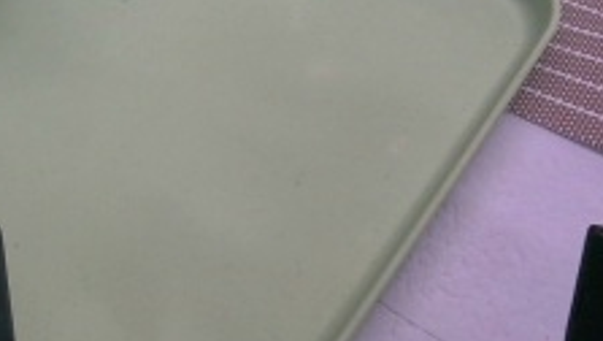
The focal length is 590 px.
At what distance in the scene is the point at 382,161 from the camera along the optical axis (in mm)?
212

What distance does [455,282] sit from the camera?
7.47 inches

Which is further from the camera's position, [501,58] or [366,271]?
[501,58]

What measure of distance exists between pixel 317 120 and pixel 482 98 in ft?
0.197

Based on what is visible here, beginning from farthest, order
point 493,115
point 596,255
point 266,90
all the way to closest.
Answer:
point 266,90 → point 493,115 → point 596,255

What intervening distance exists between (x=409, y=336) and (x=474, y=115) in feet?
0.282

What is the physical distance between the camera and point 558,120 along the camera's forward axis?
22.2 centimetres

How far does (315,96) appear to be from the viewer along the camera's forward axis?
0.229 metres

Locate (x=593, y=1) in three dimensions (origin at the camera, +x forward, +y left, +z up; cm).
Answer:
(25.3, -11.5, 6.7)

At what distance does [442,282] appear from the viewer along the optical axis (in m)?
0.190

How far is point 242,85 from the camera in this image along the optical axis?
0.234 m

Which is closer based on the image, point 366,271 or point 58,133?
point 366,271

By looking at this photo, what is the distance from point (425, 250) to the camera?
0.642ft

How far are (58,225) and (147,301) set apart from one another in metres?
0.047

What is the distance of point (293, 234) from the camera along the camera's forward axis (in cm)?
19.7

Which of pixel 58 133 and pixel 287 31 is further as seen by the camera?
pixel 287 31

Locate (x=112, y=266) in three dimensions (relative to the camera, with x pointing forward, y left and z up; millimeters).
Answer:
(192, 64, -32)

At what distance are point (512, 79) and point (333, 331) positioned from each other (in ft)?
0.371

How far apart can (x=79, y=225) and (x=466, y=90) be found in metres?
0.149

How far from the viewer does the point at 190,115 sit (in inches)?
8.92

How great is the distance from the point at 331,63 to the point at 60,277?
0.426 feet

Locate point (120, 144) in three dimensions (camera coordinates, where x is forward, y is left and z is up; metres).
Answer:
(0.220, 0.070, 0.010)

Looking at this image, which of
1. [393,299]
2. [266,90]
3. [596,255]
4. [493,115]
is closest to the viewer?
[596,255]
